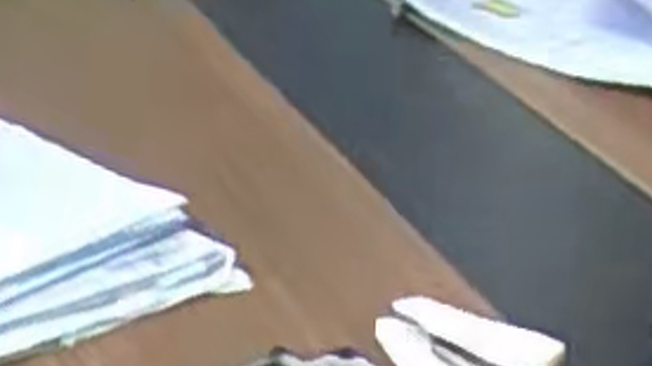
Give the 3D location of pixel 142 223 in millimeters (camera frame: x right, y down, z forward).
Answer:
(-85, 19, 664)

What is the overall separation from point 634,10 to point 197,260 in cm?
47.8

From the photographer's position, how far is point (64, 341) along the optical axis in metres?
0.609

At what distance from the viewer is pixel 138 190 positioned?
68.8 centimetres

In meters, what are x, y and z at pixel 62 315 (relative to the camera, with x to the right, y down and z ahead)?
(-0.114, 0.057, 0.620)

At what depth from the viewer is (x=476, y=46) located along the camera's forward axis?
1.033m

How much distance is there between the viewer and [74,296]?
0.630 metres

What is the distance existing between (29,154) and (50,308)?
0.136 m

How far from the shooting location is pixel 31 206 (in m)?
0.693

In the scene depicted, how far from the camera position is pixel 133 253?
64.3 cm

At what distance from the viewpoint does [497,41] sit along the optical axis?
105.6 centimetres

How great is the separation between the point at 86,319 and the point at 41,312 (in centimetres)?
1.9

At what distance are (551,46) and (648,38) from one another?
0.072m

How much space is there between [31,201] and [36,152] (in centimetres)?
4.6

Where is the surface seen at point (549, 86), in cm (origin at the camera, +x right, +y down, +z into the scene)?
(15.0, -6.5, 94.6)

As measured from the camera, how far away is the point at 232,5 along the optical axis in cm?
120.6

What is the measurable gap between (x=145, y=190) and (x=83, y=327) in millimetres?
93

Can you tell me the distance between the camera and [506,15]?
3.485ft
